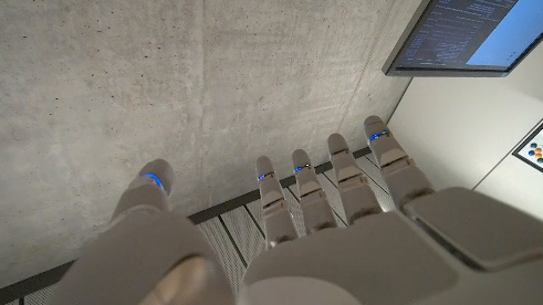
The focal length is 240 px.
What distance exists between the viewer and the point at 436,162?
220.4 centimetres

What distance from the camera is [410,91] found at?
2.288 meters

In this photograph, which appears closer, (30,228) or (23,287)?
(30,228)

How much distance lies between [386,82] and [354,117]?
1.178ft

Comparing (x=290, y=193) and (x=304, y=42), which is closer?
(x=304, y=42)

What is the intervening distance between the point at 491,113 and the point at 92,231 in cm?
266.4

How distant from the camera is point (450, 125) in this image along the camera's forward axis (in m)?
2.065

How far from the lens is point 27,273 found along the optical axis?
1.133 metres

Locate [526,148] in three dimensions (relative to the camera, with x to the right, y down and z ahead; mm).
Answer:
(1554, -17, 1522)

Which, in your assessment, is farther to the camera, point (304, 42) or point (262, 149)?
point (262, 149)

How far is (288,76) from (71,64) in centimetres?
95.4

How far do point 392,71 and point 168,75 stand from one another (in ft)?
2.670

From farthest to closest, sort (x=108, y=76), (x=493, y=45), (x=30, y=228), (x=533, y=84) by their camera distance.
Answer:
1. (x=533, y=84)
2. (x=30, y=228)
3. (x=108, y=76)
4. (x=493, y=45)

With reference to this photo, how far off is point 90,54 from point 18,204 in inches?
25.13

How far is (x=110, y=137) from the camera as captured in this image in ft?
3.274

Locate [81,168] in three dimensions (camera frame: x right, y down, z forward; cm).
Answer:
(-78.8, 6.3, 100.0)

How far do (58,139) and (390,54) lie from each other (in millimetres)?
1128

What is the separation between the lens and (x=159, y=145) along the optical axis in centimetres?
115.0

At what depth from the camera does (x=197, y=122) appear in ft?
3.946

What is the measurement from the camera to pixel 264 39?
1.172 metres

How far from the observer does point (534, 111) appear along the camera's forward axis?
5.415ft

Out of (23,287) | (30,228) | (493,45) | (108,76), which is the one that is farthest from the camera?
(23,287)

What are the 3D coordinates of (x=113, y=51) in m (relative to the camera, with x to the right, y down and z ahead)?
(-0.541, -0.315, 0.849)
